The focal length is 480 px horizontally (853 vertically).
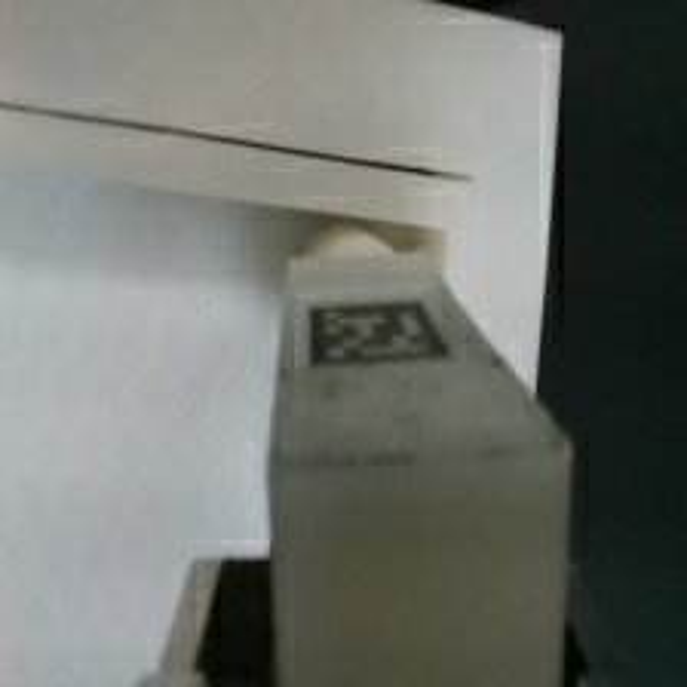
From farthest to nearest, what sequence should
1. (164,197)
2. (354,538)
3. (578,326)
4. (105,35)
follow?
(578,326) > (164,197) > (105,35) > (354,538)

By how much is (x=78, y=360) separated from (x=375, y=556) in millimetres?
105

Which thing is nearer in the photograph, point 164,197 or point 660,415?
point 164,197

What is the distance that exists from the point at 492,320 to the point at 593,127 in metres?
0.059

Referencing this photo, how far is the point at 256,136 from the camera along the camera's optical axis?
105 millimetres

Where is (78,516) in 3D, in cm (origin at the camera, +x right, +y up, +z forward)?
(-7.6, -2.8, 13.7)

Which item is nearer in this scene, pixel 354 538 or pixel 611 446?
pixel 354 538

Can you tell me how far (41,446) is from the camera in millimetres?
133

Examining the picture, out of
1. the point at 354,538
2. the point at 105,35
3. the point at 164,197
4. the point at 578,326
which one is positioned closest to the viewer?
the point at 354,538

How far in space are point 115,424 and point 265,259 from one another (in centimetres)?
4.9

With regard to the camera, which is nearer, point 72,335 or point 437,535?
point 437,535

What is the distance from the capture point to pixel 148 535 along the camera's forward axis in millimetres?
142

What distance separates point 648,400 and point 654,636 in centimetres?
5.2

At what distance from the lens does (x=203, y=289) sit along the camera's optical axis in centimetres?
13.6

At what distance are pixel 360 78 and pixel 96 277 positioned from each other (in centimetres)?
7.7

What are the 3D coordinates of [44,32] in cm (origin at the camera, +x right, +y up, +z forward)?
(-5.8, 3.3, 9.3)

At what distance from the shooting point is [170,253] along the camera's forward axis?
133mm

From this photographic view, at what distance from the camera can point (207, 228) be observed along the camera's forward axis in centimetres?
13.3

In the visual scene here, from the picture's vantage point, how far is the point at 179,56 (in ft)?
0.321

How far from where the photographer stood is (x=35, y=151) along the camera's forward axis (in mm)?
97

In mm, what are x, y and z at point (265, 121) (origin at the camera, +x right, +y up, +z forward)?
(-18, 26, 104)

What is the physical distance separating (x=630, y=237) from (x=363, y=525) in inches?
5.26

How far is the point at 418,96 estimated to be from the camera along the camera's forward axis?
0.364 feet
